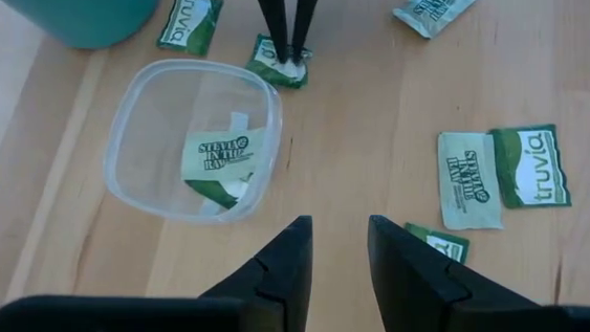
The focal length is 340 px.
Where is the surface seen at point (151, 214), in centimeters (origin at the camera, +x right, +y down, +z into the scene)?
(-9.4, 3.1, 22.1)

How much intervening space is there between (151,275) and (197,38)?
17.0cm

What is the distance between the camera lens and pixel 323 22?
24.6 cm

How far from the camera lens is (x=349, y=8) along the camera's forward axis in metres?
0.246

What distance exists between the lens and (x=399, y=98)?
0.223 m

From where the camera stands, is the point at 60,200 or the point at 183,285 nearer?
the point at 183,285

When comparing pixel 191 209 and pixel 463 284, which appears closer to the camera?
pixel 463 284

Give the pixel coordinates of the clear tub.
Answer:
(132, 105)

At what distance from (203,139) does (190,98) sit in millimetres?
35

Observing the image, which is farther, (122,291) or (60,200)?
(60,200)

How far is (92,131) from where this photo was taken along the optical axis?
0.796ft

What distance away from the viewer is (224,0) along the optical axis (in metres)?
0.261

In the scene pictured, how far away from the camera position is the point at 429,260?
0.241 ft

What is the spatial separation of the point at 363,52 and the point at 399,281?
0.192m

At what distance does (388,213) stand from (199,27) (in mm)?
191

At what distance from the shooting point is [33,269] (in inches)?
8.63

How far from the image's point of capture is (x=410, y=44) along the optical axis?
0.233 metres

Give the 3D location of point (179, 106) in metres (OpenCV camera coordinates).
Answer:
(-0.081, -0.042, 0.240)
